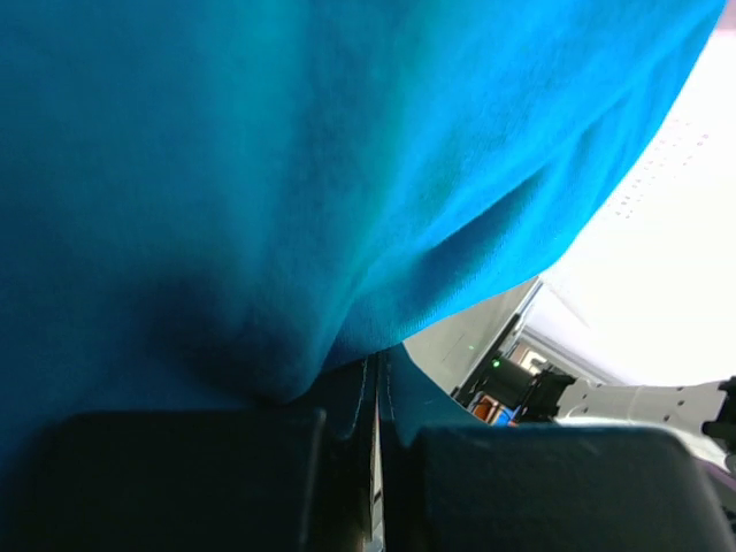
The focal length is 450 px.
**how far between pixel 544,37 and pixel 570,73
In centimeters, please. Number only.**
1.3

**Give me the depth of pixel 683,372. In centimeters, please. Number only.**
79.4

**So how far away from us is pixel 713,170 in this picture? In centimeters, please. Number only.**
58.6

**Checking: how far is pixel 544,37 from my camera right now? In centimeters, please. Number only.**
9.6

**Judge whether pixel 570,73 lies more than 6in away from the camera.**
No.

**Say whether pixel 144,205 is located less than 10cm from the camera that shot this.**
Yes.

